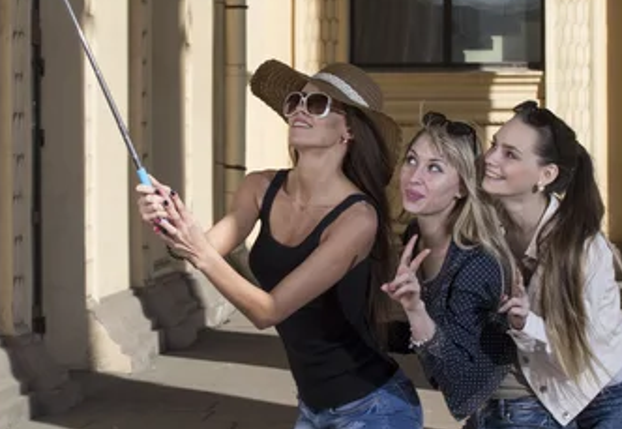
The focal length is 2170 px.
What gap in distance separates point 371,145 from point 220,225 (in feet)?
1.32

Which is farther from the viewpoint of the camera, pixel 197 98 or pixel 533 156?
pixel 197 98

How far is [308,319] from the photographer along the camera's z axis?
16.3ft

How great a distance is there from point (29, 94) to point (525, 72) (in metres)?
12.6

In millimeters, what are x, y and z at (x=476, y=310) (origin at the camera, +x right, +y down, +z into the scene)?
(371, 214, 4855)

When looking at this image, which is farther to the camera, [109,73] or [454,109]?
[454,109]

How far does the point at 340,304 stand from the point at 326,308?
0.03 m

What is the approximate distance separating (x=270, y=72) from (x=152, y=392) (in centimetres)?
743

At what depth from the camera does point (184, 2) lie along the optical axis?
16.8 meters

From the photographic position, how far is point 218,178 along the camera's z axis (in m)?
19.3

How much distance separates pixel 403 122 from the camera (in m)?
23.5

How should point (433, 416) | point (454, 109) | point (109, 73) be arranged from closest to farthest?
point (433, 416) < point (109, 73) < point (454, 109)

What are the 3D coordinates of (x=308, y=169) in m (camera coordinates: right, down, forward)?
(-0.01, -0.10, 5.02)

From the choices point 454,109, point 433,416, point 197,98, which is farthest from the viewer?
point 454,109

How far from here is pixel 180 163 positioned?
16830mm

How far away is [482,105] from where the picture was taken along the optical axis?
2366 cm

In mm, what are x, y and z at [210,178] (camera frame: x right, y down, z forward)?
(-856, -304, 18532)

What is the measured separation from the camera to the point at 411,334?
485 centimetres

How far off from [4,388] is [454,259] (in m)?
6.03

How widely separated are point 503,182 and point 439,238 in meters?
0.21

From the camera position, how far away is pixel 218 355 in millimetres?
15046

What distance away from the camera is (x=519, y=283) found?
489 cm

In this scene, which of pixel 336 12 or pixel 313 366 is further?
pixel 336 12
